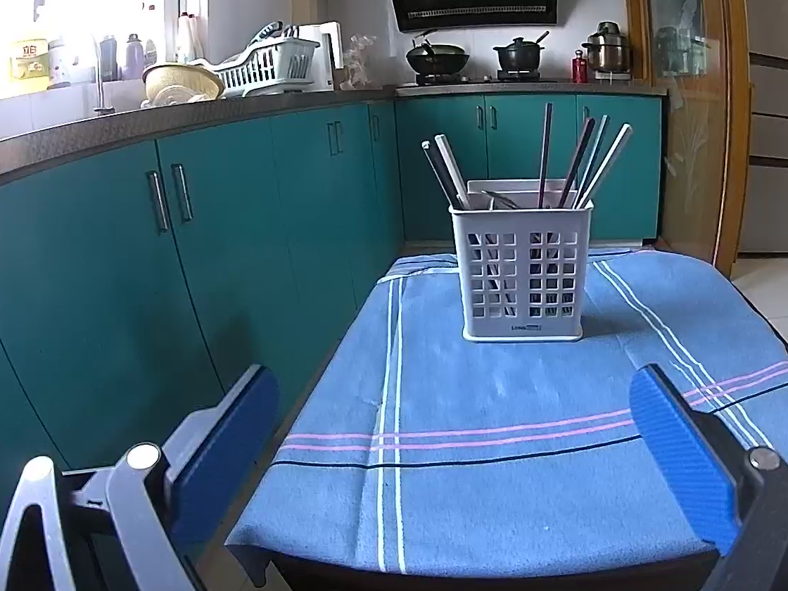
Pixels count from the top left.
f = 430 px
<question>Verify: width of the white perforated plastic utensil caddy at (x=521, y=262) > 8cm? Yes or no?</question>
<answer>yes</answer>
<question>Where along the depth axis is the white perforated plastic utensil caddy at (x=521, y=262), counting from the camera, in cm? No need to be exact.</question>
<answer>It's about 45cm away.</answer>
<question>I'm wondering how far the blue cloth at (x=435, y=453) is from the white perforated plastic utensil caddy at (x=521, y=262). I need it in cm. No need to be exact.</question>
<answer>Roughly 21cm.</answer>
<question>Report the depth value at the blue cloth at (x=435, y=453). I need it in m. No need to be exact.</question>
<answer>Close to 0.33m.</answer>
